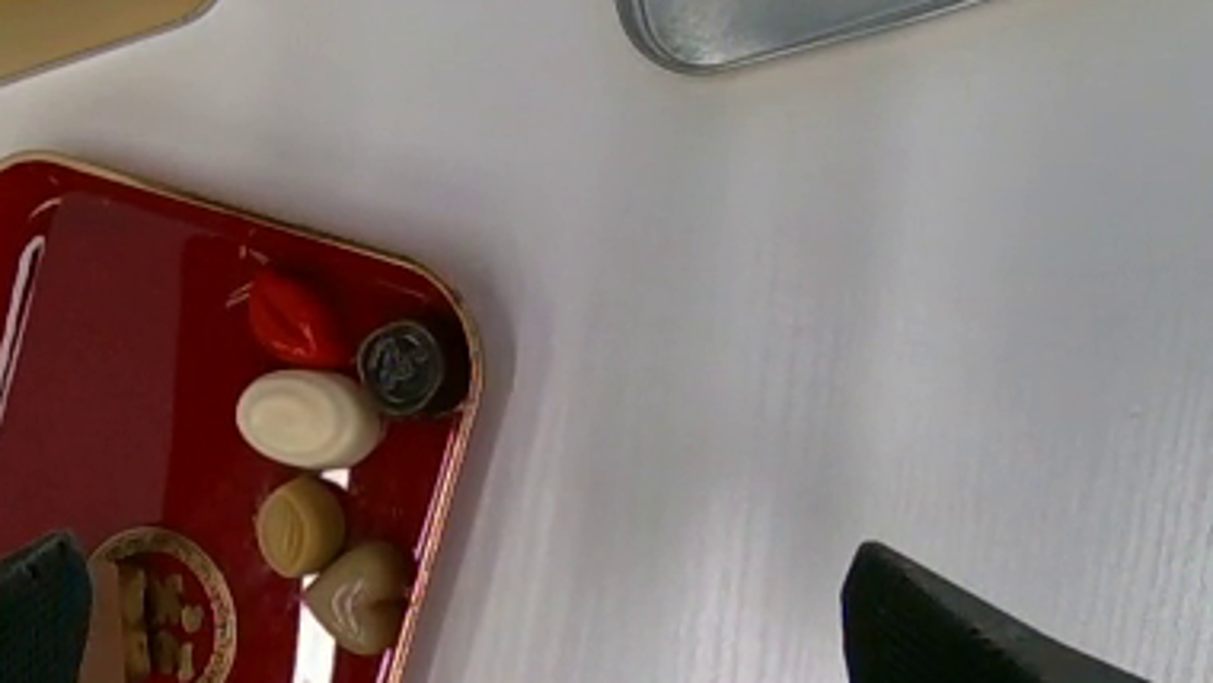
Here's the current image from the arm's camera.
- On which side should I place a label so it stays clear of the chocolate @ (410,362), right or left?
= right
- Relative to the red tray @ (90,355), is steering to the left a move toward or away from it?
= toward
- To centre the red tray @ (90,355) in the photo, should the camera be panned right or left?
= left
